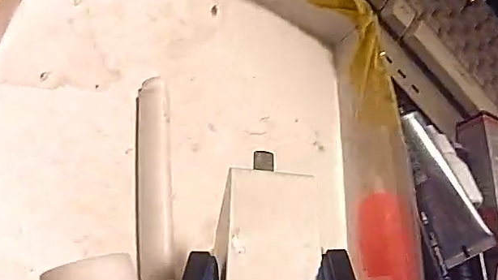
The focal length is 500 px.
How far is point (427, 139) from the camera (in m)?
0.285
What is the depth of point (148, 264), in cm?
17.2
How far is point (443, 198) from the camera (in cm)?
27.6
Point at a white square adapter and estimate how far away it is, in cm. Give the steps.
Pixel: (270, 239)
Edge pixels: (219, 265), (319, 266)
Apparent size = sqrt((319 - 219)^2 + (266 - 265)^2) = 100 px
True size ≈ 2.3 cm
Distance from the camera = focal length * true size / apparent size = 500 * 2.3 / 100 = 11.5 cm
